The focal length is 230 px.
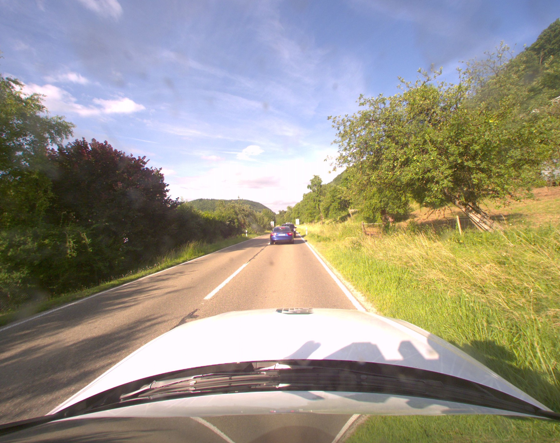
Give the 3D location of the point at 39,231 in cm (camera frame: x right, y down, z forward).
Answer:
(-887, 35, 884)

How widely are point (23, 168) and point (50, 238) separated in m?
2.79

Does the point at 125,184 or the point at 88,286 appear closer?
the point at 88,286

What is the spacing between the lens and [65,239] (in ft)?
31.1

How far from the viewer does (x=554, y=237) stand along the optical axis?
191 inches

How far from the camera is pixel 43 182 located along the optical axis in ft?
31.1

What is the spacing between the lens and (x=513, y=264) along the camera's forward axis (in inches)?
161

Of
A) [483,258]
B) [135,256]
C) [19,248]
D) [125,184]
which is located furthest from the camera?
[135,256]

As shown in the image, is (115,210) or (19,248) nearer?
(19,248)

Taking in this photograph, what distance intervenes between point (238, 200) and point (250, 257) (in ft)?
97.3

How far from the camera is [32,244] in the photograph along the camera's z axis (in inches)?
337

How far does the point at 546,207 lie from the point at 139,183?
2347cm

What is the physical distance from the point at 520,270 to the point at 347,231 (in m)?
14.9

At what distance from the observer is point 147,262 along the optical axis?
520 inches

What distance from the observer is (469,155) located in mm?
6938

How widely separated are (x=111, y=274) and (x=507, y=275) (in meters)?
16.3

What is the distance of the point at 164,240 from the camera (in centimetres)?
1447

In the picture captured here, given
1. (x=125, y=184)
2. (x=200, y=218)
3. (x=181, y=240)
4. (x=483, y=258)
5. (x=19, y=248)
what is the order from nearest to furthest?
(x=483, y=258) < (x=19, y=248) < (x=125, y=184) < (x=181, y=240) < (x=200, y=218)

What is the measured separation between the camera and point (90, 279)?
12.1 metres

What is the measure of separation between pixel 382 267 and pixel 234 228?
89.9 feet

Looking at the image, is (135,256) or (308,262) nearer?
(308,262)

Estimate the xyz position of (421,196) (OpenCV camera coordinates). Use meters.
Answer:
(5.71, -1.00, 8.78)

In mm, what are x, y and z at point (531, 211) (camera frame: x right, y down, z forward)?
(15026, -595, 12641)
